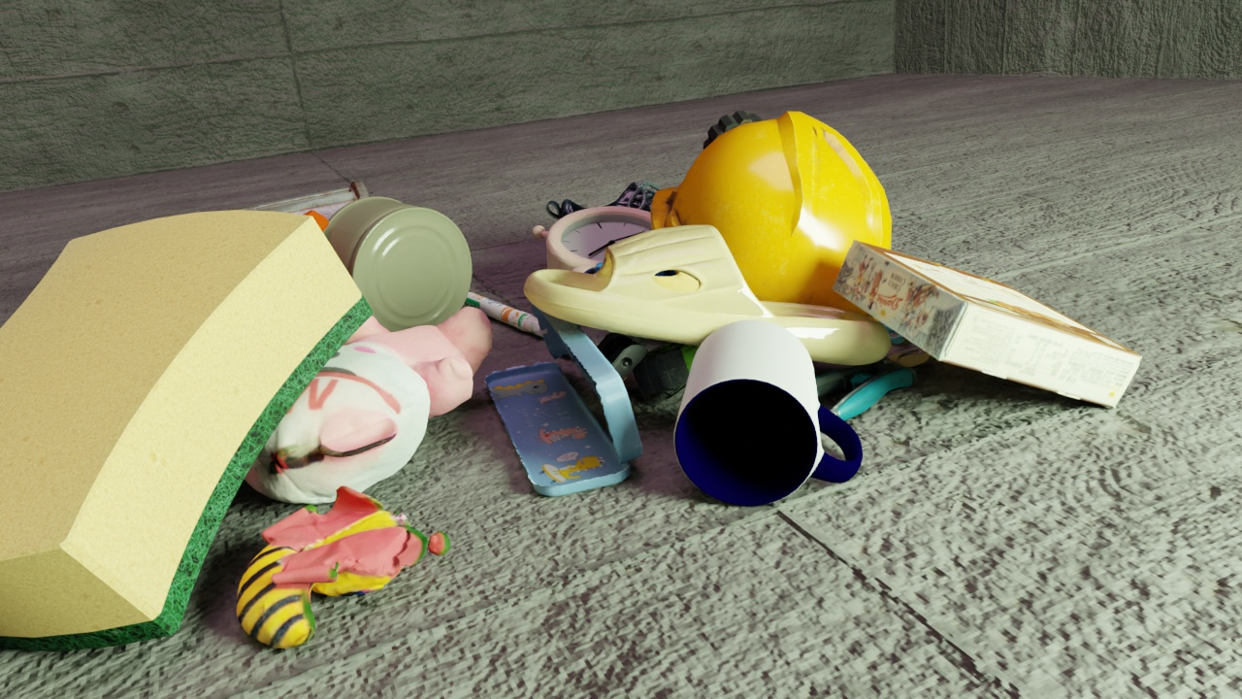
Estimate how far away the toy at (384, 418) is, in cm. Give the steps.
Edge pixels: (467, 307), (282, 501)
Actual size across the line of sight: about 17.8 cm
Size in pixels = sqrt((467 - 282)^2 + (501 - 307)^2) = 268 px
Focal length: about 890 px
Depth = focal length * actual size / size in pixels = 890 * 17.8 / 268 = 59.1 cm
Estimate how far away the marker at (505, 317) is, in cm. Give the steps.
Edge pixels: (465, 302), (545, 331)
Actual size across the line of sight: about 8.2 cm
Size in pixels = sqrt((545 - 465)^2 + (331 - 302)^2) = 85 px
Depth = focal length * actual size / size in pixels = 890 * 8.2 / 85 = 85.9 cm
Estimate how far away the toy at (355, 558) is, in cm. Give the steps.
Edge pixels: (239, 622), (404, 516)
Actual size across the line of sight: about 9.9 cm
Size in pixels = sqrt((404 - 239)^2 + (622 - 516)^2) = 196 px
Depth = focal length * actual size / size in pixels = 890 * 9.9 / 196 = 45.0 cm
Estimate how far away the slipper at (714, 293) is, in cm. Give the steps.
Edge pixels: (524, 284), (887, 335)
Actual size across the line of sight: about 25.4 cm
Size in pixels = sqrt((887 - 524)^2 + (335 - 284)^2) = 367 px
Depth = focal length * actual size / size in pixels = 890 * 25.4 / 367 = 61.6 cm
